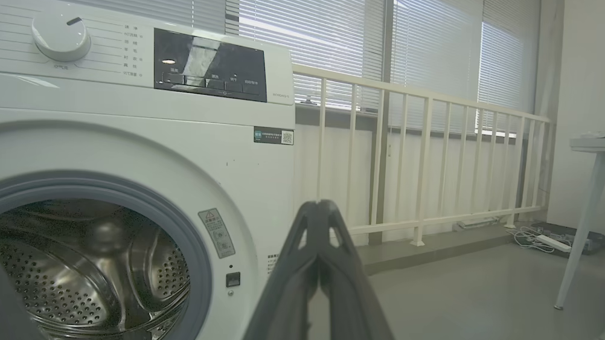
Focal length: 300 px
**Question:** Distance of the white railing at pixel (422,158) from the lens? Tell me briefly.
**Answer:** The distance from the camera to the white railing at pixel (422,158) is 1.68m.

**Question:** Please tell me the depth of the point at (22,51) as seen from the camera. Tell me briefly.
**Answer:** The point at (22,51) is at a depth of 0.34m.

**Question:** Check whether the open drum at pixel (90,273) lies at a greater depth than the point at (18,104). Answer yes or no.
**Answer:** Yes

